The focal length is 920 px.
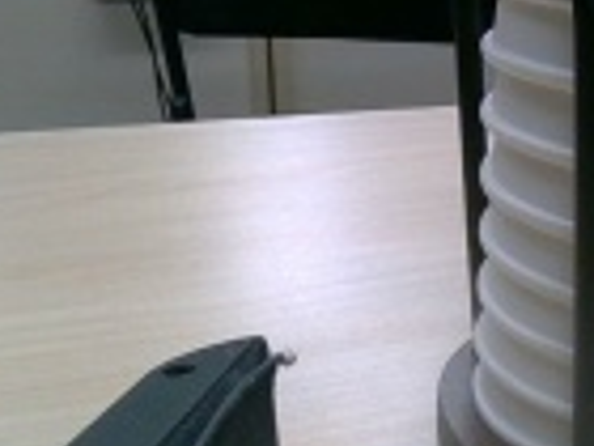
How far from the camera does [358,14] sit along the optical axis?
3.499 ft

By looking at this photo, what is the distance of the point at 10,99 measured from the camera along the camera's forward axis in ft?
5.114

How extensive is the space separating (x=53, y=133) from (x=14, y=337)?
0.223m

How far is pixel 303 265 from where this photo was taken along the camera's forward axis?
343 mm

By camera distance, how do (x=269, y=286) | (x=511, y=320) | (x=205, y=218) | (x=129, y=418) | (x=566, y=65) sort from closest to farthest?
1. (x=129, y=418)
2. (x=566, y=65)
3. (x=511, y=320)
4. (x=269, y=286)
5. (x=205, y=218)

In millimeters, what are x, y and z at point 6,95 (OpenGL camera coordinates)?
(-416, 183, -1557)

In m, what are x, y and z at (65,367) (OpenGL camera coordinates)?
(-0.063, -0.042, -0.282)

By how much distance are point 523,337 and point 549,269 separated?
1.9cm

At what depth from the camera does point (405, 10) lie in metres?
1.059

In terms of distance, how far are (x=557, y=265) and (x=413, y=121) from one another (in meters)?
0.356

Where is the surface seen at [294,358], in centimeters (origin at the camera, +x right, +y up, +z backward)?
(0.0, -4.0, -27.6)

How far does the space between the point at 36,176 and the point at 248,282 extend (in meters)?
0.151

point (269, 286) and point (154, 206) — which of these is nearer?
point (269, 286)

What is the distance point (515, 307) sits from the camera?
20.0cm

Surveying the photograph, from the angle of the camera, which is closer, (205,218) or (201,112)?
(205,218)

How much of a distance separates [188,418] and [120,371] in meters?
0.197

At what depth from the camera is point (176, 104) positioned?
1.163 meters

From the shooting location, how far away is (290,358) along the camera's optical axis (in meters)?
0.276

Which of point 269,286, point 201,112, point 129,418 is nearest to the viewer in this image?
point 129,418

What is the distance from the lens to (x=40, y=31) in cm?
153.5

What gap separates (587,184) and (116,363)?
163 mm

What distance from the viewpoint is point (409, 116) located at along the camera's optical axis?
54.0 centimetres

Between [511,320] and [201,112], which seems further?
[201,112]
